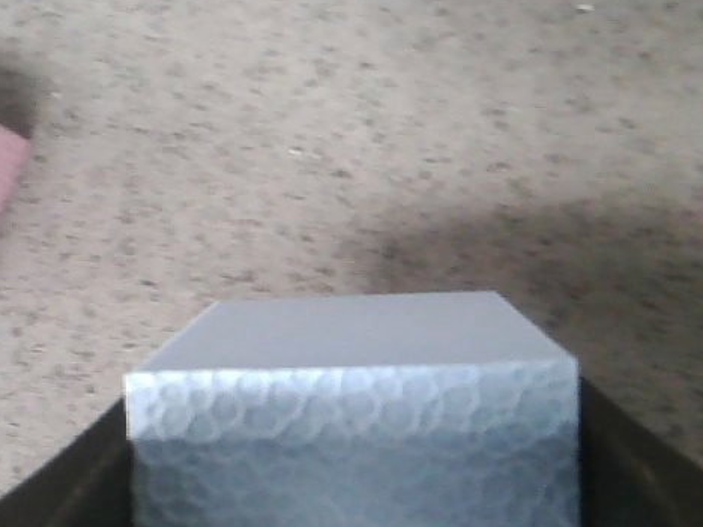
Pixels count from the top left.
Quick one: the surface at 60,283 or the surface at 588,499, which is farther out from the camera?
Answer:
The surface at 60,283
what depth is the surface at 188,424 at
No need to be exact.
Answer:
Roughly 4 in
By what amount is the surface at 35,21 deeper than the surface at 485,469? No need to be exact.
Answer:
Roughly 5 in
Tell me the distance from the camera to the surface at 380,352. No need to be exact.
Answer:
Roughly 4 in
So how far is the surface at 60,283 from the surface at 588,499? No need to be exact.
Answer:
Roughly 7 in
